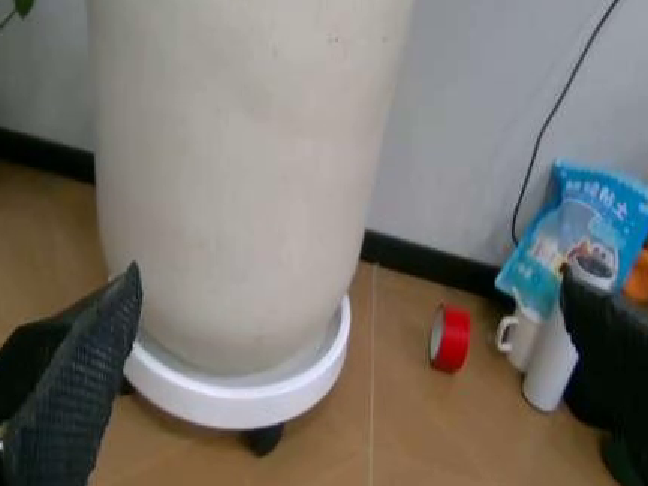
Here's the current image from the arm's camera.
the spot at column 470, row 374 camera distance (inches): 37
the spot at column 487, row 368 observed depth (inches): 38
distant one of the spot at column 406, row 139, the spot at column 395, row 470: spot at column 406, row 139
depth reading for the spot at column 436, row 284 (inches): 45
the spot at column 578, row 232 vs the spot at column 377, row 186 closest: spot at column 578, row 232
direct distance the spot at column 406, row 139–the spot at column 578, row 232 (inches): 14
